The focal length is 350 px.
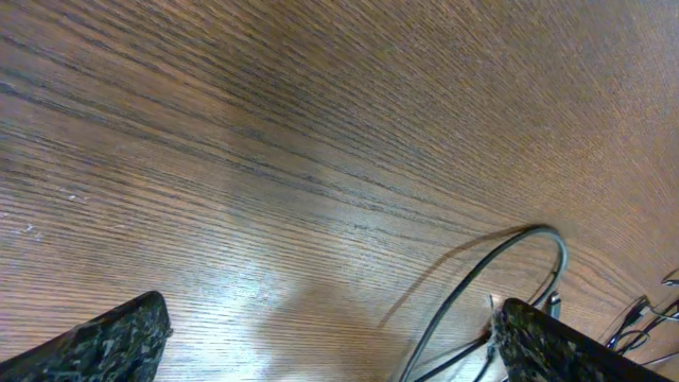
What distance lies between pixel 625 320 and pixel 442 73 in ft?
1.609

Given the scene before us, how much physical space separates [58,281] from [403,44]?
139 mm

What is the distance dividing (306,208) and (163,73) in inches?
2.66

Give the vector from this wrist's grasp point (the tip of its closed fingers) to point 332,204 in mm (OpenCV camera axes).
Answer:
(-2, -29, 46)

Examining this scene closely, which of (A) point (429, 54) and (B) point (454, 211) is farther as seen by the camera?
(B) point (454, 211)

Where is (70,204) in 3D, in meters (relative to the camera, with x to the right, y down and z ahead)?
(-0.079, 0.004, 0.100)

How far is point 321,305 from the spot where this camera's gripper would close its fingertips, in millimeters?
78

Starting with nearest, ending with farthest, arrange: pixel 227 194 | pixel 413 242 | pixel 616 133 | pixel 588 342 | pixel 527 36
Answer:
pixel 588 342
pixel 227 194
pixel 527 36
pixel 413 242
pixel 616 133

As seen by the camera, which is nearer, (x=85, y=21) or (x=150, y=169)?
(x=85, y=21)

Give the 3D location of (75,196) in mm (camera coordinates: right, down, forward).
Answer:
(-77, 1, 100)

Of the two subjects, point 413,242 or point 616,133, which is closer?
point 413,242

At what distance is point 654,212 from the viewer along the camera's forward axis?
0.983 ft

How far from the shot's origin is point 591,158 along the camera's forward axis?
210 millimetres

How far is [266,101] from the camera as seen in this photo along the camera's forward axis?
0.110 meters

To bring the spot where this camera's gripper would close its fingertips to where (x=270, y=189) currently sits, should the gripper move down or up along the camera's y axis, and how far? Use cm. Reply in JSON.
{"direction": "up", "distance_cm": 3.5}

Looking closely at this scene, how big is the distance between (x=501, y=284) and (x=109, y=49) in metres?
0.252

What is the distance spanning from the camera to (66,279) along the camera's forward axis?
0.110 m

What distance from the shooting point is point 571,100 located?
0.574 ft

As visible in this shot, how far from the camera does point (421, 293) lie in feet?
0.662

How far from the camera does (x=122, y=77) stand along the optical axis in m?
0.091

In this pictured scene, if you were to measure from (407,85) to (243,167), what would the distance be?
67mm

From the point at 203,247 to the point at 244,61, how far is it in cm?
6.7

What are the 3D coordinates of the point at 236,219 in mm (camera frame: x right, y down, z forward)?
(-38, 10, 126)

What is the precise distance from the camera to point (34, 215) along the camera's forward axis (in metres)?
0.097

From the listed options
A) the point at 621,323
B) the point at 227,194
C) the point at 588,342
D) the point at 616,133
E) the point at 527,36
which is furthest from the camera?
the point at 621,323

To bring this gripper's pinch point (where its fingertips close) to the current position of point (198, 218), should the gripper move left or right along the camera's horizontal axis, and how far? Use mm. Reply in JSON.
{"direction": "left", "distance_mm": 48}

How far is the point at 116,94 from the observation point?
0.301ft
